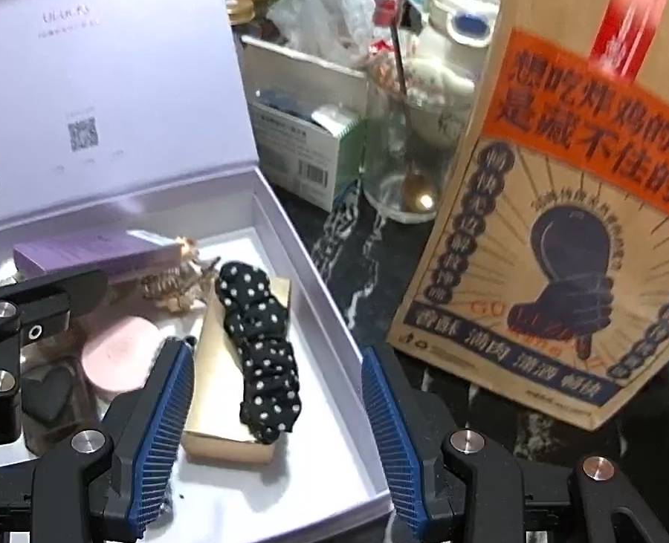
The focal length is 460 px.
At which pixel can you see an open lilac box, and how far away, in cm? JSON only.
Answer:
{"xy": [331, 312], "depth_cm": 23.4}

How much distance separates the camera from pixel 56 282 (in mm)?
129

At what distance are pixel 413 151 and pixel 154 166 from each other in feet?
0.688

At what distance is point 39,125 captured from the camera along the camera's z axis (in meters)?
0.240

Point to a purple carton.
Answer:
(86, 255)

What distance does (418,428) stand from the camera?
90mm

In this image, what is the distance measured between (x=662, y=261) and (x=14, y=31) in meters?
0.396

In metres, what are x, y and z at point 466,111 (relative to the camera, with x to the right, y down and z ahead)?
(0.110, -0.126, 0.345)

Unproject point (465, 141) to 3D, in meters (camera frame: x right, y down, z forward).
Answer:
(0.055, -0.052, 0.177)

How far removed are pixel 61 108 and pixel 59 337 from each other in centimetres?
14.7

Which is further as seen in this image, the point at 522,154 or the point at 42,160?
the point at 42,160

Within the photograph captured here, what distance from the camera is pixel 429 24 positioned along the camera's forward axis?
362mm

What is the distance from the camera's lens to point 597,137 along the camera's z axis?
0.486 feet

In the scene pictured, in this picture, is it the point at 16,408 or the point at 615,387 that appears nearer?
the point at 16,408

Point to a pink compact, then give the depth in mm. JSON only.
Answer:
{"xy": [123, 352], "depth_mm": 234}

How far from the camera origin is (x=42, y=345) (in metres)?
0.226

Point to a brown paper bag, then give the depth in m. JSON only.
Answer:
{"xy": [598, 206], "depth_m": 0.167}

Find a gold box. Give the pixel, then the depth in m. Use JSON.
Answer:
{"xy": [227, 385], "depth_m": 0.213}

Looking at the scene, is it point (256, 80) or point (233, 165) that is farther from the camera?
point (256, 80)

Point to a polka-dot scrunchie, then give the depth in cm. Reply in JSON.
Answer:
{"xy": [264, 348], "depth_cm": 20.3}

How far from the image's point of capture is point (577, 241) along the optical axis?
0.181m

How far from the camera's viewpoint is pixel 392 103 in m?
0.339

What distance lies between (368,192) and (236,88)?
0.137m
